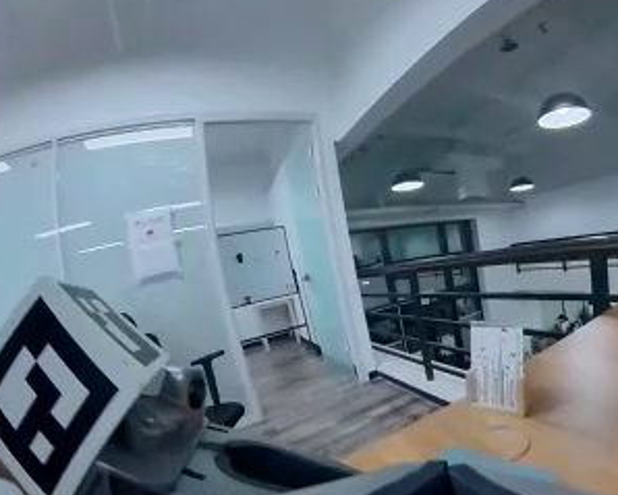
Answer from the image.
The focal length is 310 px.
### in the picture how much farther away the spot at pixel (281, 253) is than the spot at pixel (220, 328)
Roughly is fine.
Around 1.8 m.

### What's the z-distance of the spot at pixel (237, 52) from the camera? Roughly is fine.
Around 2.7 m.

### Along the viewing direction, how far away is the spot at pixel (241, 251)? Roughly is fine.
Around 4.2 m.

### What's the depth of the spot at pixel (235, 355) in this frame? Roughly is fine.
Around 2.5 m.

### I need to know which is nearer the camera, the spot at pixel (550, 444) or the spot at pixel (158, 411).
The spot at pixel (158, 411).

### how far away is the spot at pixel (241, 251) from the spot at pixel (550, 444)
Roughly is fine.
Around 4.1 m.

